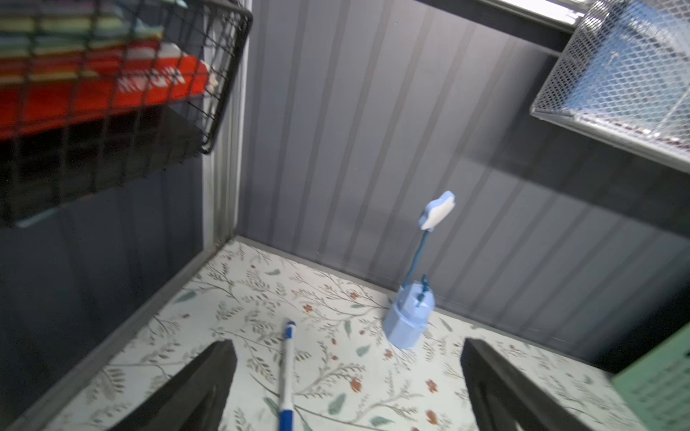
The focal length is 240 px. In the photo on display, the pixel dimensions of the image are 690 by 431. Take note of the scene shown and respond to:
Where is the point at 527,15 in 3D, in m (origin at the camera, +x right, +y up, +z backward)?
(0.227, 0.232, -0.298)

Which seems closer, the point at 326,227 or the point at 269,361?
the point at 269,361

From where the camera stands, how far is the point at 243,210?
501 millimetres

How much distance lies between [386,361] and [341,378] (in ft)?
0.25

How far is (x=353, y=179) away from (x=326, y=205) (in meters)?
0.07

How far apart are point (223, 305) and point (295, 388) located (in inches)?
6.07

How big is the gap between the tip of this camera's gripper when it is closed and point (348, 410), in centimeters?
26.2

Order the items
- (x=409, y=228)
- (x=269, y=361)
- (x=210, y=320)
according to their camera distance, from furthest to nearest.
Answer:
(x=409, y=228) → (x=210, y=320) → (x=269, y=361)

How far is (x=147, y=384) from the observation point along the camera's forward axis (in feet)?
0.85

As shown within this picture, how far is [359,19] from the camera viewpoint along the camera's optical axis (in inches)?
13.31

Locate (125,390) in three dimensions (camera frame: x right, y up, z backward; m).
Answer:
(-0.227, -0.171, -0.251)

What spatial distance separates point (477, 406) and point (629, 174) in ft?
1.61

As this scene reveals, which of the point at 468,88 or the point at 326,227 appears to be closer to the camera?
the point at 468,88

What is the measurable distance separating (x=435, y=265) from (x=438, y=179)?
0.556 ft

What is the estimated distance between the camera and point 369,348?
0.37m

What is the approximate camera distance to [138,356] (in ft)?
0.91

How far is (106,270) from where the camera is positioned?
285 mm

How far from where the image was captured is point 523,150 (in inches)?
14.73

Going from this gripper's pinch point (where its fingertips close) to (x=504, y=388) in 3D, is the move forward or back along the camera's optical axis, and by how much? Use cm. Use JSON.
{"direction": "back", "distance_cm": 2.5}

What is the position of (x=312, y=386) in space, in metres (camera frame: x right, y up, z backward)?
(-0.039, -0.202, -0.304)

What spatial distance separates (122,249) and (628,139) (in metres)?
0.59

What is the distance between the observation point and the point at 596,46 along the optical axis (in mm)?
246

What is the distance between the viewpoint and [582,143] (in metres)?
0.36

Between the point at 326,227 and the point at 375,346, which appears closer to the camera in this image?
the point at 375,346

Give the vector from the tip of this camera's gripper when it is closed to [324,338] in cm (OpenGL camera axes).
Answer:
(-2.9, -12.2, -26.7)

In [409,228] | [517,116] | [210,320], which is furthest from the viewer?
[409,228]

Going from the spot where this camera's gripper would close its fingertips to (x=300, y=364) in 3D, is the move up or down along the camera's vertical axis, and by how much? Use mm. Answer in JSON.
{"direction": "down", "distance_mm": 135}
